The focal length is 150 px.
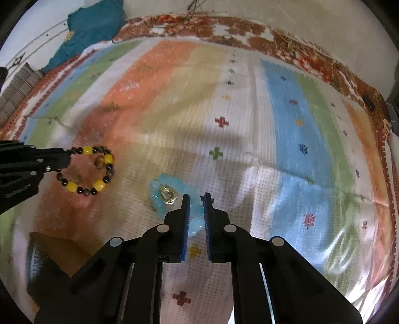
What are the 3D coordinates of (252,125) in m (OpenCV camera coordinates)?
(0.079, -0.055, 0.214)

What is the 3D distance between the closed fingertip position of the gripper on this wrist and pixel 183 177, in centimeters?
5.2

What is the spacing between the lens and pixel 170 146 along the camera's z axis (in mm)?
189

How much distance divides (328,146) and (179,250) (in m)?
0.309

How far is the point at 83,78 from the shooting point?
0.278 metres

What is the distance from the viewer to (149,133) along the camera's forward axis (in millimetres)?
195

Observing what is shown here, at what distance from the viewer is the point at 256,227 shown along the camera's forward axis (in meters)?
0.147

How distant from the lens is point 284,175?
17.2cm

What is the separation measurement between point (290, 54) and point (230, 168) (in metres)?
0.582

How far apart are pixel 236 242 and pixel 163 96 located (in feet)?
0.791

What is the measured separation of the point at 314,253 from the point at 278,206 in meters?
0.093

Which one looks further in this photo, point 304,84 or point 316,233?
point 304,84

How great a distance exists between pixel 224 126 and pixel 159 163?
0.328 feet

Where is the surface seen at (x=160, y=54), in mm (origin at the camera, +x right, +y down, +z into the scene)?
(-101, -285, 319)

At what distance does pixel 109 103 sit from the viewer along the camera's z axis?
0.228m

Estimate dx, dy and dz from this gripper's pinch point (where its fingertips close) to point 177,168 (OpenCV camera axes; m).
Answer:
(-0.026, -0.030, 0.048)

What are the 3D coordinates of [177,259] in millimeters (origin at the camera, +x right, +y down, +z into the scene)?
(-11, 48, 65)

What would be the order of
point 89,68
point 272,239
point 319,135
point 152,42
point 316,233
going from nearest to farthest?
1. point 272,239
2. point 316,233
3. point 319,135
4. point 89,68
5. point 152,42

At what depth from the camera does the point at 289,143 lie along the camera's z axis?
20.7 centimetres

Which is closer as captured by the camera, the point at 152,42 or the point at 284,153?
the point at 284,153

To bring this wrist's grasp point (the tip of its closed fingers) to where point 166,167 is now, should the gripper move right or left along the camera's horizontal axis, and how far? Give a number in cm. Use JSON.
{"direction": "left", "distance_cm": 4.0}

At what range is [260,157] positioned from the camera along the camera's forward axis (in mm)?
186

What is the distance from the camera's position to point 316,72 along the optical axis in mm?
384

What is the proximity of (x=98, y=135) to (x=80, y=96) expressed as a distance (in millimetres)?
154

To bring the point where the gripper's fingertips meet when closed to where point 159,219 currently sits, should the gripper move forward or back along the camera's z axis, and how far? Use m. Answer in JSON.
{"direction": "forward", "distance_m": 0.022}

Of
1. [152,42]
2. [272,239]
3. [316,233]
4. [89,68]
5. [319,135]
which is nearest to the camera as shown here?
[272,239]

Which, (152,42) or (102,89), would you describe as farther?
(152,42)
